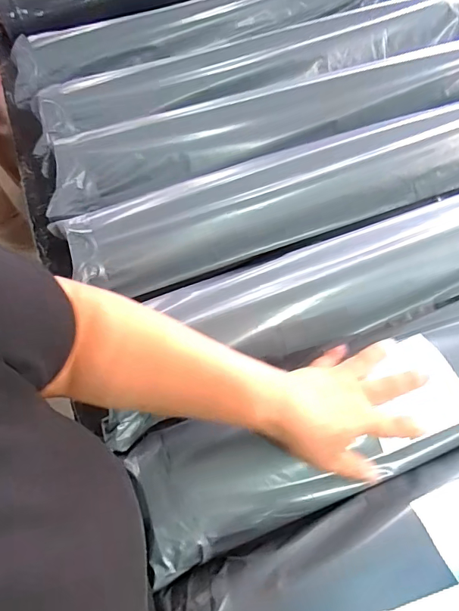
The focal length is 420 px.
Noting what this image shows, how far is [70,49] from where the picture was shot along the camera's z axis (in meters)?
0.781

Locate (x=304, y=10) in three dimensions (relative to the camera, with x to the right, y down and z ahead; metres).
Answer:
(0.145, -0.574, 0.796)

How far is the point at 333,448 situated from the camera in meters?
0.370

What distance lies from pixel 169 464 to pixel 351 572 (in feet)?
0.590

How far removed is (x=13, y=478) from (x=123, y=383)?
154mm

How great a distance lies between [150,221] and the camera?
539 mm

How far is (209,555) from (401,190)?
1.663 ft

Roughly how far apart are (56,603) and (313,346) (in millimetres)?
353

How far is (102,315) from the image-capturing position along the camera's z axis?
0.346 metres

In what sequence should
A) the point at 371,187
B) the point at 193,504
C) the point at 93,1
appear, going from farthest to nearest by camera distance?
1. the point at 93,1
2. the point at 371,187
3. the point at 193,504

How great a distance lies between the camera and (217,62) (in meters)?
0.720

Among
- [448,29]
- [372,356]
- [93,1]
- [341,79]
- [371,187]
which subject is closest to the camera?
[372,356]

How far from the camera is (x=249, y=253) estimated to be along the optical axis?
567mm

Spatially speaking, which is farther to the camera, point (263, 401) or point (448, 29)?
point (448, 29)

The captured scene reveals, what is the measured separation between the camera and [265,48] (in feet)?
2.372

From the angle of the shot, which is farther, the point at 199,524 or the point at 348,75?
the point at 348,75

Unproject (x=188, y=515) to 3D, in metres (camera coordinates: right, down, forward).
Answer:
(-0.037, 0.188, 0.386)

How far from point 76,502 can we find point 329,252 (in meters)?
0.374

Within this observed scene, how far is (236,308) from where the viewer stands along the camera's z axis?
0.461 m

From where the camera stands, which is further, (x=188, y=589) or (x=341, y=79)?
(x=341, y=79)

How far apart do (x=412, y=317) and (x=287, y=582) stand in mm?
302

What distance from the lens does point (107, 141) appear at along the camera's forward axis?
626mm

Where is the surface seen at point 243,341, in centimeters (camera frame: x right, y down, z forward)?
(1.5, 3.8, 45.9)
